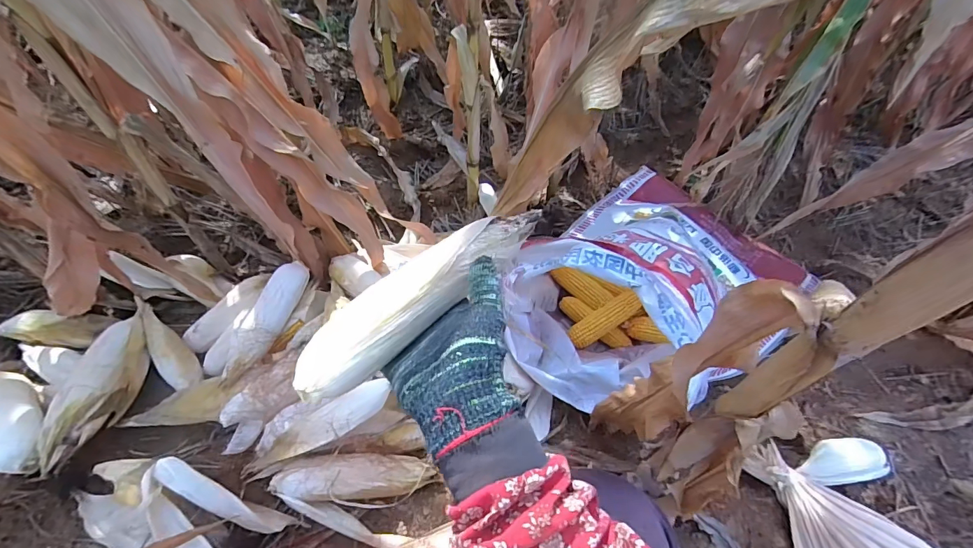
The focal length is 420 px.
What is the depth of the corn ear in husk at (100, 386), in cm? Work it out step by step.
Endpoints: (144, 328), (38, 469)
True size ≈ 31.1 cm
Apparent size = √((144 − 38)² + (469 − 328)²) = 176 px
Distance = focal length × true size ÷ apparent size = 420 × 31.1 ÷ 176 = 74.2 cm
